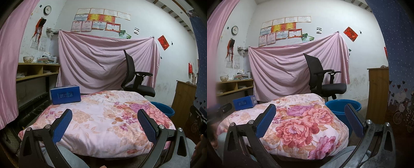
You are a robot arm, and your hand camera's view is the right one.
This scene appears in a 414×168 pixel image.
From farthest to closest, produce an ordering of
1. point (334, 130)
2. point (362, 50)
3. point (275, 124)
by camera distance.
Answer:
point (362, 50) → point (275, 124) → point (334, 130)

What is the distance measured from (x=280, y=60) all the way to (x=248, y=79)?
665 mm

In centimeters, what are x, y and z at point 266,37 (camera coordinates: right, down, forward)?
(-89.5, -93.4, 130.4)

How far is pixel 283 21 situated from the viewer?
1.304m

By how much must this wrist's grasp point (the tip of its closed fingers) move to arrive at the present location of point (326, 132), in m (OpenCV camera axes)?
(0.051, 0.115, 0.074)

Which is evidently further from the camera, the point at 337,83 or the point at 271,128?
the point at 337,83

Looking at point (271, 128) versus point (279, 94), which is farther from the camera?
point (279, 94)

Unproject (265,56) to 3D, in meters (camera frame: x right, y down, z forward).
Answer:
(-0.810, -0.486, 1.267)

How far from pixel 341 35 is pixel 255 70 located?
1.930m

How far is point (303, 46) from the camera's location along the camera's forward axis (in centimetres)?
130.9

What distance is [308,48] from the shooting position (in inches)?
53.36

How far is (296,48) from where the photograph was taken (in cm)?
130.6

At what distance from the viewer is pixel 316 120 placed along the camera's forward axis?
268 mm

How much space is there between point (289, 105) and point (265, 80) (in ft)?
3.516

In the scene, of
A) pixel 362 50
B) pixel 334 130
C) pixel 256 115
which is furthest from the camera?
pixel 362 50

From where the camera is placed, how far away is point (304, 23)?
1.348 meters

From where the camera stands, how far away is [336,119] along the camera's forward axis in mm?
298

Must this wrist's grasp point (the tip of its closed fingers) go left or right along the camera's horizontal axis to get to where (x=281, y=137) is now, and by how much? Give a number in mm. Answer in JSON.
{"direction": "left", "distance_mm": 85}

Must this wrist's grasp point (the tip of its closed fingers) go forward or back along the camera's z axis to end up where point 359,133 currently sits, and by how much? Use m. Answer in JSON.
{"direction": "back", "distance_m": 0.072}

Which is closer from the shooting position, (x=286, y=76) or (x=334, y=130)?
(x=334, y=130)

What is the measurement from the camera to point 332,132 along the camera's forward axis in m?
0.204

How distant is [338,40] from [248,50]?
6.096 ft

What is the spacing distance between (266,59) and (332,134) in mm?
1491

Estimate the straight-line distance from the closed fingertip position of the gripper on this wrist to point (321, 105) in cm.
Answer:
29.5

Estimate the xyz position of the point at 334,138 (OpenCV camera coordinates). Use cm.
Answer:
(7.5, 16.7, 18.6)

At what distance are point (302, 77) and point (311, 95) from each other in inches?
31.17

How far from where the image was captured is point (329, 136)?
18.8cm
